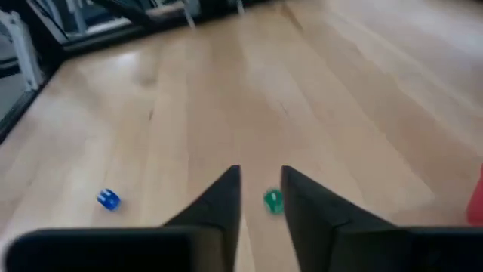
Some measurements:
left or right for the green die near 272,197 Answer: Right
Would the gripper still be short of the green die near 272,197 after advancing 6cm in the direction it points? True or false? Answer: True
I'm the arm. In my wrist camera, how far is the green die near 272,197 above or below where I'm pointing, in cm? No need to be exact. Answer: Down 6cm
